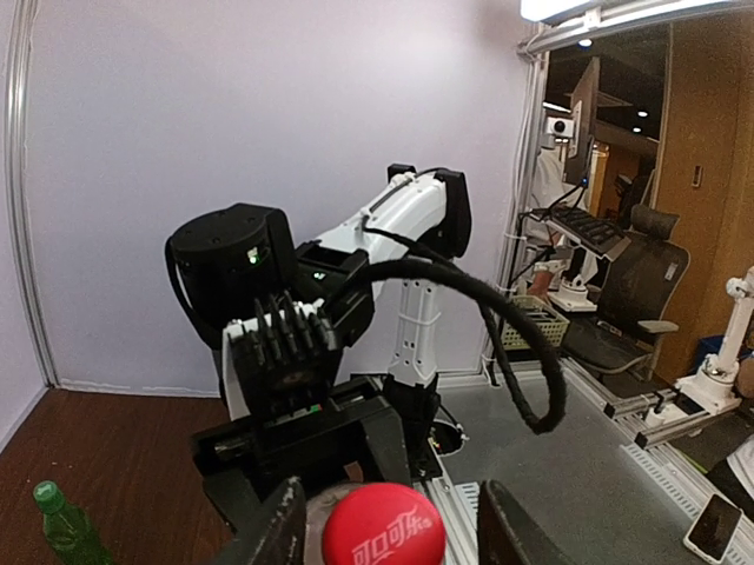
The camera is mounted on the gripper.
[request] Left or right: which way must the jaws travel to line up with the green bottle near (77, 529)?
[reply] Should be left.
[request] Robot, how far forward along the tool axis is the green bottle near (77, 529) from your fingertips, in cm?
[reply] Roughly 8.4 centimeters ahead of the tips.
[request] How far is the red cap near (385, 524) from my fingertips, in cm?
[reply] The fingertips are 1.4 centimeters from the red cap near (385, 524).
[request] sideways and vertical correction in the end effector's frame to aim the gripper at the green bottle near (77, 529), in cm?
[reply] To center the green bottle near (77, 529) on the tool axis, the gripper moves 33.0 centimeters to the left and 25.4 centimeters down.
